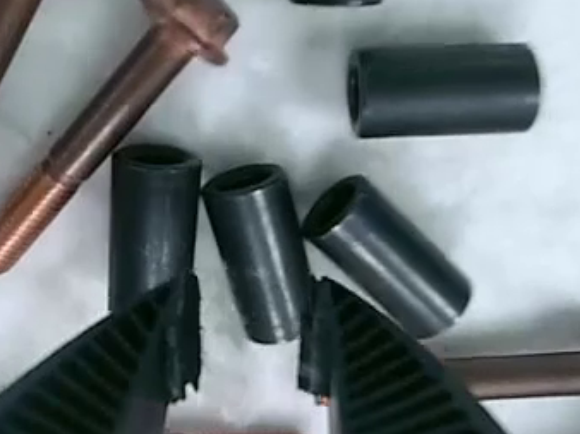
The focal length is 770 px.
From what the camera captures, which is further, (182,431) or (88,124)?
(182,431)

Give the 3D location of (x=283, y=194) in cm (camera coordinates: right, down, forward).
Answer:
(-0.1, -0.4, 15.0)

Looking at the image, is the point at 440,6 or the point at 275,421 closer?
the point at 440,6

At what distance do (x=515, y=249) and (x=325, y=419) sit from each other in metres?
0.059

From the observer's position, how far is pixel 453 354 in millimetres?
186

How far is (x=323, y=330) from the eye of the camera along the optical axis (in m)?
0.121

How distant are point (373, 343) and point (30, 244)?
0.079 meters

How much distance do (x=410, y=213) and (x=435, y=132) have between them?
2.5 cm

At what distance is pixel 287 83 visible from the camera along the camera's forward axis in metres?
0.158

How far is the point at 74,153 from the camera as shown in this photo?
0.146 m

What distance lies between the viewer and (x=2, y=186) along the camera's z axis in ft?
0.518

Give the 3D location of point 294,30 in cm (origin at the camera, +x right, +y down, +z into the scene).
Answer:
(0.1, -3.7, 15.4)

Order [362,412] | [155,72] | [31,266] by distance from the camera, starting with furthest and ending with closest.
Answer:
[31,266], [155,72], [362,412]

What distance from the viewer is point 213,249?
0.168 metres

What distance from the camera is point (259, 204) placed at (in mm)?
148

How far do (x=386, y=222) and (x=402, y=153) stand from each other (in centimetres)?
2.1

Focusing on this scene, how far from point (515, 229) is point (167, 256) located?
0.259 ft

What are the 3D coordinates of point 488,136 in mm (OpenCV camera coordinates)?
(42, -17, 168)

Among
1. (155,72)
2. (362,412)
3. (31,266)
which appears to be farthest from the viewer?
(31,266)

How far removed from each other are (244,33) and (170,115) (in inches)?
0.89

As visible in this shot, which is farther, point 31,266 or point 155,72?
point 31,266

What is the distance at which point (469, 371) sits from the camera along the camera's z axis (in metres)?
0.175

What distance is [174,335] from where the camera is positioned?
0.123m
